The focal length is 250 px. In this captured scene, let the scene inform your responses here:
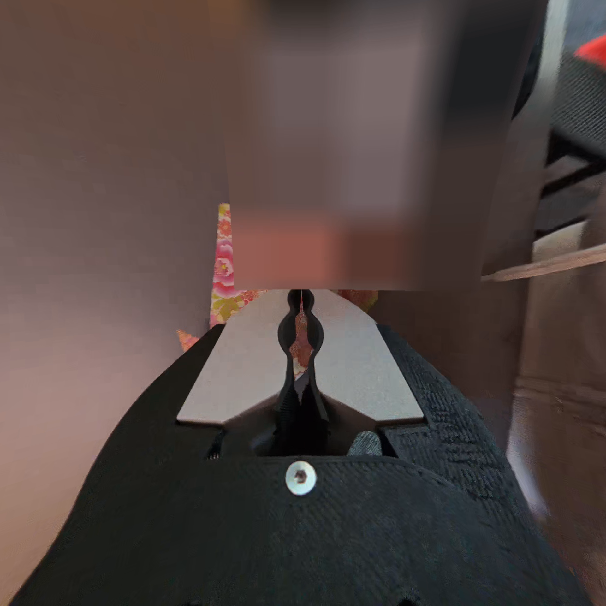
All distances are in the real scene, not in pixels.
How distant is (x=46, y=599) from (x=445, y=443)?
0.076m

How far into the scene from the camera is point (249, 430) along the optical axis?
2.59 inches

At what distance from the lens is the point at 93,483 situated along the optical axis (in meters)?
0.052

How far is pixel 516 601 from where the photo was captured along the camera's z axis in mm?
36

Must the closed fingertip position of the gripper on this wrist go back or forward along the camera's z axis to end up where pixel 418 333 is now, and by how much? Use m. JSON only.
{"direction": "forward", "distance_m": 0.024}

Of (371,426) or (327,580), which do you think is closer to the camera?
(327,580)

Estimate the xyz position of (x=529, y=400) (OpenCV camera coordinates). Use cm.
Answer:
(14.7, 6.3, 16.5)

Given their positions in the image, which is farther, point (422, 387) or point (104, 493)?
point (422, 387)

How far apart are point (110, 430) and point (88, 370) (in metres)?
0.034

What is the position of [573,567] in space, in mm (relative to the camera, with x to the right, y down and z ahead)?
(151, 148, 142)

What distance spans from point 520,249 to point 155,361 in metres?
0.255

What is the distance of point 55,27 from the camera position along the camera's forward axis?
0.145 m

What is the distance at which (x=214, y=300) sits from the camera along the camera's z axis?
148mm

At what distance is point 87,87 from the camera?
0.145 metres

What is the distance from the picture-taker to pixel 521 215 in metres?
0.187

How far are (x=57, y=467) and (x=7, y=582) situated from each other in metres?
0.054

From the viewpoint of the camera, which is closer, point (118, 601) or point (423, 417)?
point (118, 601)

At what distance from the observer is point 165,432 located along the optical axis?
6.1 centimetres

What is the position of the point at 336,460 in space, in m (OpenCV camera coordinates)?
(0.007, 0.032, 0.052)

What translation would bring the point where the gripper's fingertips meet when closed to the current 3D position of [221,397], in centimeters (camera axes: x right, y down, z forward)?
(-2.1, 3.5, -7.4)

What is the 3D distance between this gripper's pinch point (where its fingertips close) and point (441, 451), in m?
0.102

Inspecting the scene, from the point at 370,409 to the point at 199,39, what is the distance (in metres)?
0.228

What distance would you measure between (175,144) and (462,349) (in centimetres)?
22.3

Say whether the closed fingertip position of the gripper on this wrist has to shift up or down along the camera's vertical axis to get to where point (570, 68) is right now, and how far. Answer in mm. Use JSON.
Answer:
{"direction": "up", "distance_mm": 220}

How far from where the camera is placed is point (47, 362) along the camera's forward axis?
13.2 cm
